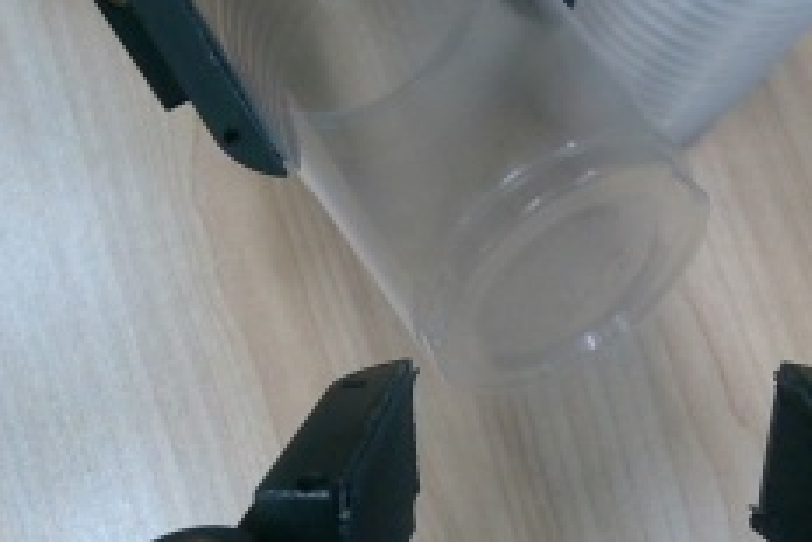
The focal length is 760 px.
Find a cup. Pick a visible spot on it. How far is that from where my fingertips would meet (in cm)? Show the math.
Where the fingertips would meet: pixel (577, 431), depth ≈ 11.2 cm
Cup: pixel (516, 204), depth ≈ 9.9 cm
Forward = object depth − fingertip depth = 9.9 − 11.2 = -1.3 cm
Right of the fingertips ≈ -0.9 cm
Down from the fingertips ≈ -3.0 cm
Total distance = √(forward² + right² + down²) = √((-1.3)² + (-0.9)² + (-3.0)²) = 3.4 cm
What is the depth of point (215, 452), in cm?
21.2
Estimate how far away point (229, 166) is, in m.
0.223
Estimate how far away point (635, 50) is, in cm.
20.1
